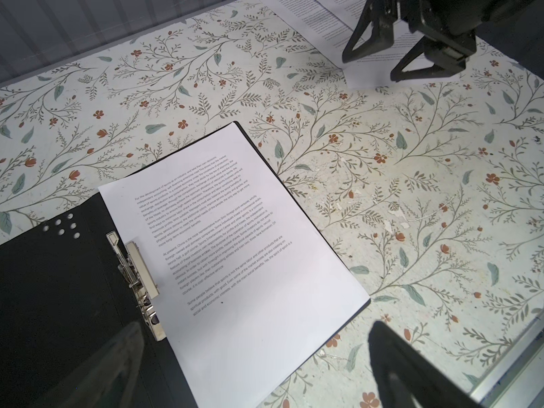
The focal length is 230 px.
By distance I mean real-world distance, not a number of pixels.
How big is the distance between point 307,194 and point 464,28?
22.7cm

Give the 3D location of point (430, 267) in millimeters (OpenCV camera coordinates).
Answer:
(199, 75, 306)

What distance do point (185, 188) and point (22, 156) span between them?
0.259 metres

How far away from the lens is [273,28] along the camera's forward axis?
0.471m

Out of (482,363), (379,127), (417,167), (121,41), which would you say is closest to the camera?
(482,363)

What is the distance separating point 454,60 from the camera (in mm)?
283

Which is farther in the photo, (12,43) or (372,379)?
(12,43)

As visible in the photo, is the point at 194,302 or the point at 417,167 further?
the point at 417,167

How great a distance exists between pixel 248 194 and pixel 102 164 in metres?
0.223

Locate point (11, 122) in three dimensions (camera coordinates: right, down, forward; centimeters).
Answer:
(-42.3, -12.4, 33.7)

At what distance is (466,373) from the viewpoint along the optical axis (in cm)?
26.3

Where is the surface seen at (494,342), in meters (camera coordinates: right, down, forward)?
(0.249, 0.146, 0.278)

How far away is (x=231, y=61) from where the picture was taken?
42.6cm

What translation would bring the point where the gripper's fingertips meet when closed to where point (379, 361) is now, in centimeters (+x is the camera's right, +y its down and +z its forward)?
(4.9, 0.5, -0.4)

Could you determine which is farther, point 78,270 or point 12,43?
point 12,43

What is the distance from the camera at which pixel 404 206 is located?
0.336m

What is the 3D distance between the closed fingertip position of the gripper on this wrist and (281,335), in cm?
18.5

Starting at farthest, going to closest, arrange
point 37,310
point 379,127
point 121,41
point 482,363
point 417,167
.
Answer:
1. point 121,41
2. point 379,127
3. point 417,167
4. point 482,363
5. point 37,310

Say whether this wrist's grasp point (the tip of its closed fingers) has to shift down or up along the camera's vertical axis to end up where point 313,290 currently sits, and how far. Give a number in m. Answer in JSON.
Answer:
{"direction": "down", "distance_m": 0.045}

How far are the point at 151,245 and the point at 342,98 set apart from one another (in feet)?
1.227

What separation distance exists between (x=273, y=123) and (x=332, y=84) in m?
0.138

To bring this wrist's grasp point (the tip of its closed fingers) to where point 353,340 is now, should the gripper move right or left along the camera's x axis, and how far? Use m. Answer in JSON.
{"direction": "right", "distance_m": 0.099}

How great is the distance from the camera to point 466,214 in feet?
1.112

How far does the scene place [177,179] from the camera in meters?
0.315

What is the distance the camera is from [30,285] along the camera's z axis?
0.249m

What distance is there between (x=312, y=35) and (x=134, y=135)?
390 mm

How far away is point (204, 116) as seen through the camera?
0.371 metres
